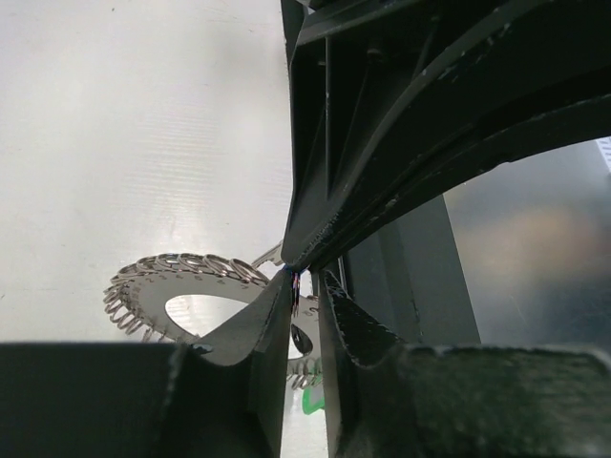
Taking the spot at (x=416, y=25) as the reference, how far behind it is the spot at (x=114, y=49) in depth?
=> 262mm.
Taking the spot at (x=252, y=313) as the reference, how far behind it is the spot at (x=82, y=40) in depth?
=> 246mm.
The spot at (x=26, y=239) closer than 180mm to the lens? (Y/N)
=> N.
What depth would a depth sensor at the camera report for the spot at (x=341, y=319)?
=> 94mm.
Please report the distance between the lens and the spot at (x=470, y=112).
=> 84mm.
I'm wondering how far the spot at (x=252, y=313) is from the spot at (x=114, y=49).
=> 363mm.
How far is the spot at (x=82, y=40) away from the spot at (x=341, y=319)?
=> 388mm.
